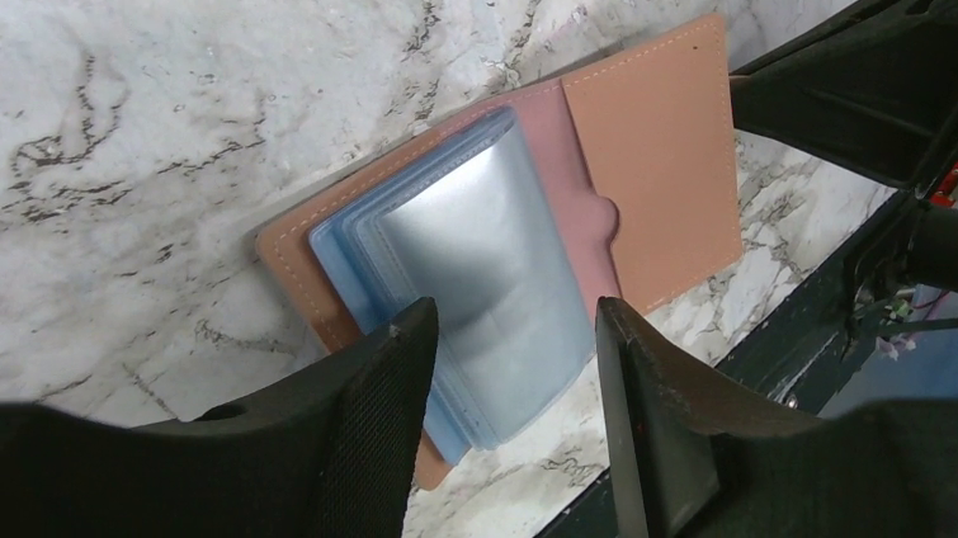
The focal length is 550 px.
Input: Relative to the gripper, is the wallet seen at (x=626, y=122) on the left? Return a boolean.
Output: False
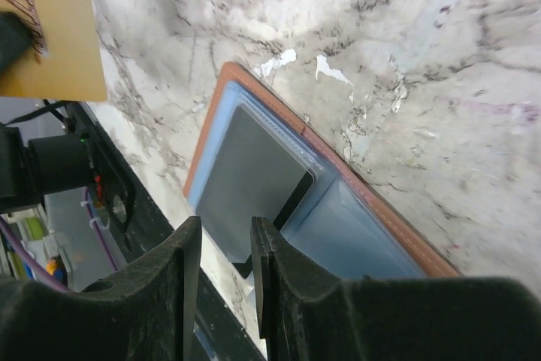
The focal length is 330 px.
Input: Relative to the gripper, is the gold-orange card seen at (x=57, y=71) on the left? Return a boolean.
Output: True
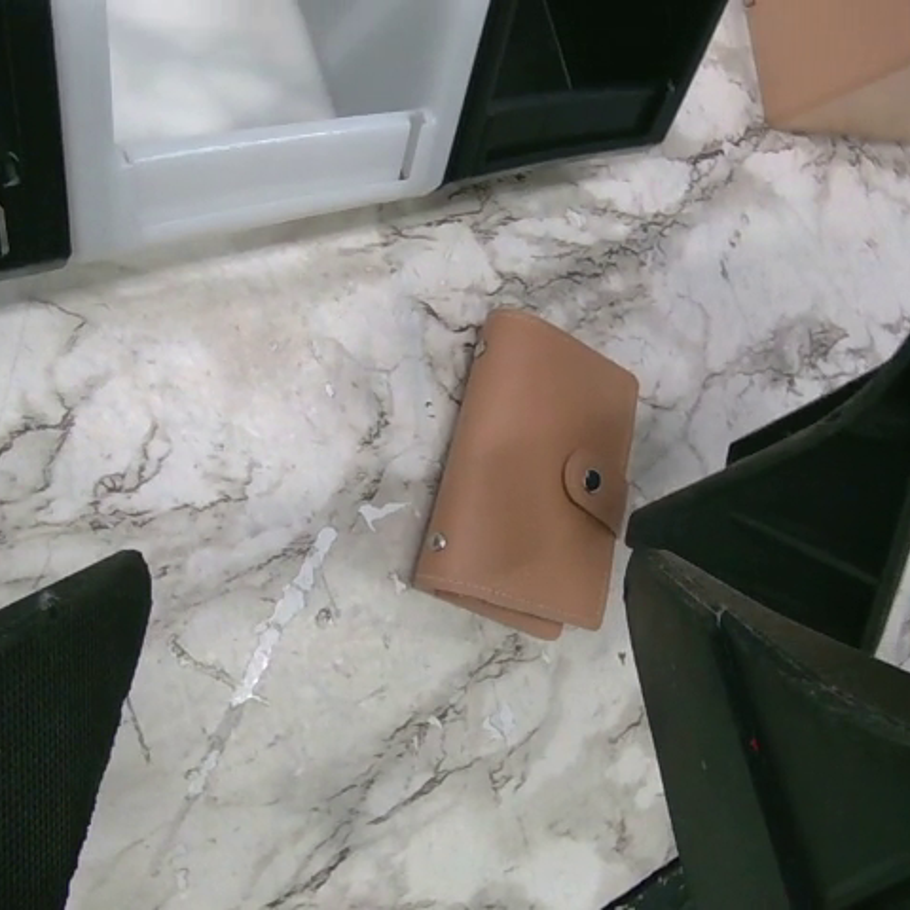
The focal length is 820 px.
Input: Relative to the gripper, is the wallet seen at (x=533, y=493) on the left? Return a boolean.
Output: False
